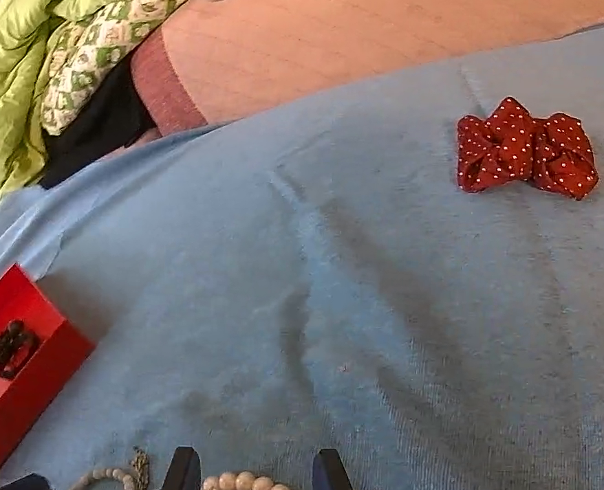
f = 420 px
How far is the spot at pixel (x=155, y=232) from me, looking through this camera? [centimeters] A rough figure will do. 38
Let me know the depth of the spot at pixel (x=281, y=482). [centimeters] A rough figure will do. 16
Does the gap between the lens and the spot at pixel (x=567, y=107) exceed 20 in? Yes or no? No
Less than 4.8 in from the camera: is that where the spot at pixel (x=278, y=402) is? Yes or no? No
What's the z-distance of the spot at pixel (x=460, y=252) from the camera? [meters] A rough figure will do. 0.22
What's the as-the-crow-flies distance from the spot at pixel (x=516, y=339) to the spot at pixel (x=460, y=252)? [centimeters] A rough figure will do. 6
